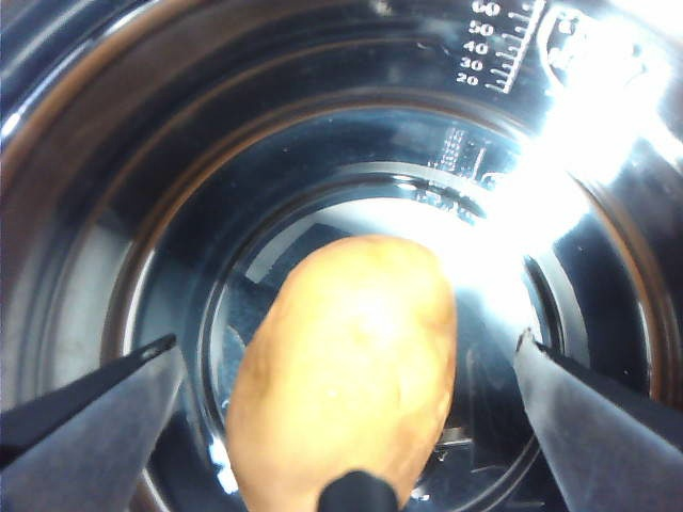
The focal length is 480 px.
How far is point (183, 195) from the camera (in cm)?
16.9
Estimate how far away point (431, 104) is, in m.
0.17
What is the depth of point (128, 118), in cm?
13.7
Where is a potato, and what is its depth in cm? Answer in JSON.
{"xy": [347, 368], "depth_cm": 11.1}
